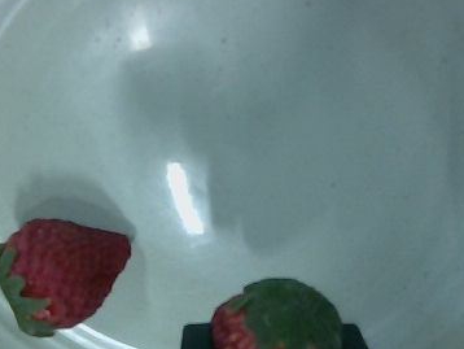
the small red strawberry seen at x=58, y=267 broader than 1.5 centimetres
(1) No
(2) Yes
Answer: 2
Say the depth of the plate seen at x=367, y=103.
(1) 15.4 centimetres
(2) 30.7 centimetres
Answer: 1
